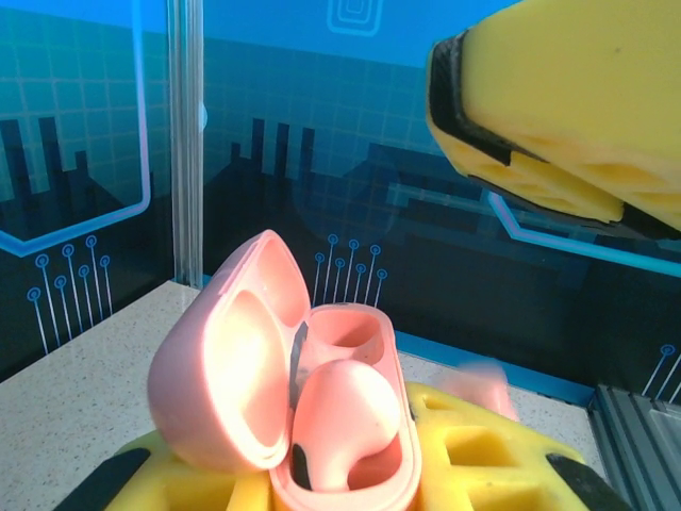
**Question:** Estimate the true distance between the spot at pixel (x=143, y=214) and the case seen at (x=239, y=373). Answer in cm. Just the number.
**Answer:** 67.6

**Question:** distance from the spot at pixel (x=459, y=452) to the spot at pixel (x=122, y=402) (cm)? Just the number.
**Answer:** 52.1

**Question:** Tell me the distance between the spot at pixel (x=477, y=419) and the spot at pixel (x=117, y=377). Answer in cm. Just the number.
**Answer:** 56.0

**Question:** Now determine: the spot at pixel (x=459, y=452) or the spot at pixel (x=122, y=402), which is farther from the camera?
**Answer:** spot at pixel (x=122, y=402)

**Question:** If I drew a straight line from the spot at pixel (x=203, y=117) to the spot at pixel (x=402, y=424), how long would it be (cm)? Just the number.
**Answer:** 70.6

**Question:** The case seen at (x=239, y=373) is less than 20 centimeters from camera, true?
**Answer:** Yep.

